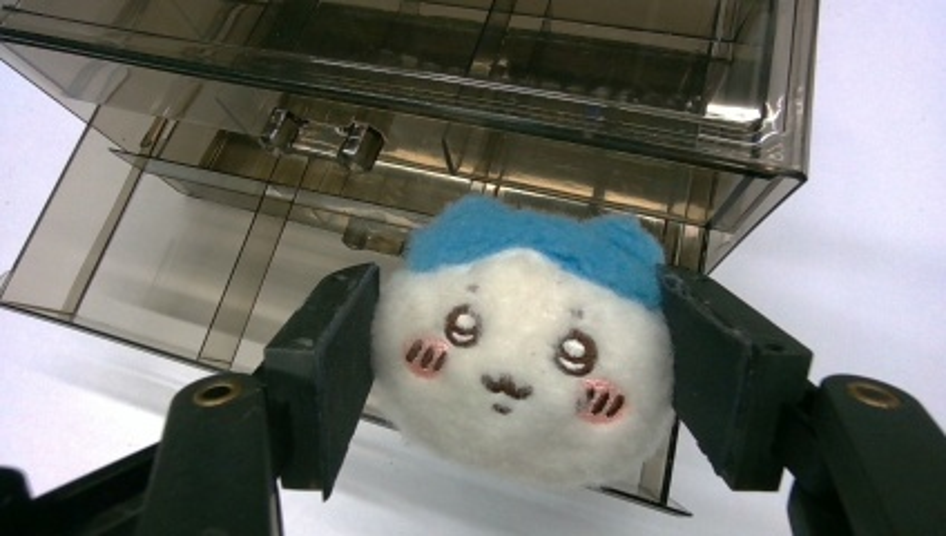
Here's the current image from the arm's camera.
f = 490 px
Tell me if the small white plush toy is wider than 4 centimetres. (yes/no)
Yes
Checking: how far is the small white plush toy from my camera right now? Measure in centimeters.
Approx. 7.8 centimetres
